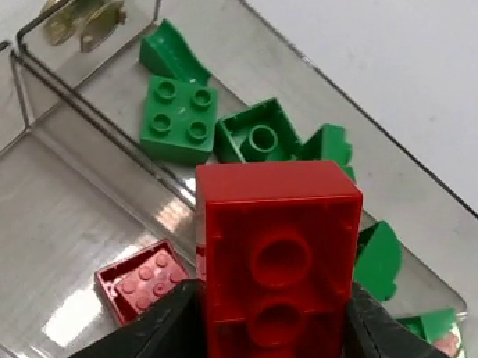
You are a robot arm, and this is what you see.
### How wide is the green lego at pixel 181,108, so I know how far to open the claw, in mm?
30 millimetres

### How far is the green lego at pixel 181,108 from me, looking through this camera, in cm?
23.8 centimetres

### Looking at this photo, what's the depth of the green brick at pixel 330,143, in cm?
20.8 centimetres

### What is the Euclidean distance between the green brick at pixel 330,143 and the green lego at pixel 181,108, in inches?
2.9 inches

